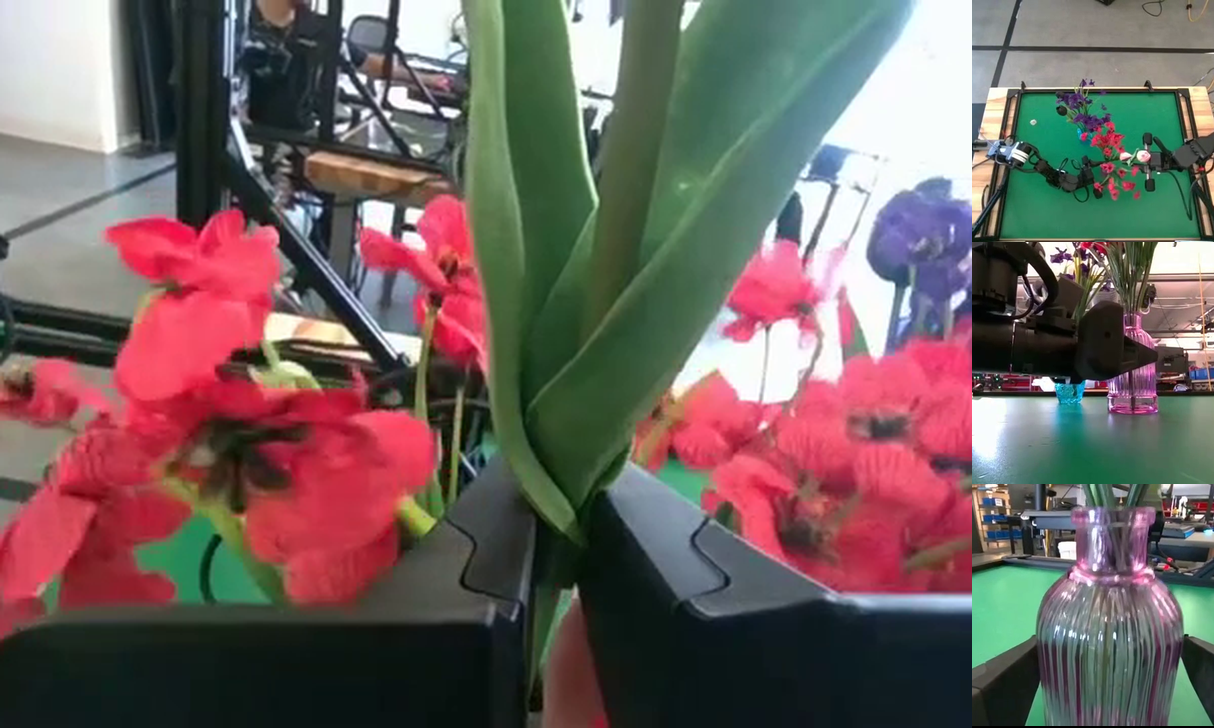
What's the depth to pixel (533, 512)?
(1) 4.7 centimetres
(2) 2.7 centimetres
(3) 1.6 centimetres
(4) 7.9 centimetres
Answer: (4)
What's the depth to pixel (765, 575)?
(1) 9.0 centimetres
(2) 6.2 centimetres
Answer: (2)
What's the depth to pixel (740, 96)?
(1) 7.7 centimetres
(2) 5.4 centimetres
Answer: (1)
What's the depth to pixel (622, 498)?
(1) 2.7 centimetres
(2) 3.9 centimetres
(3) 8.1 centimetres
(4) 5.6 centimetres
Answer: (3)
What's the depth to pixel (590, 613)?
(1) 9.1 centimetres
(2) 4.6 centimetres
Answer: (1)
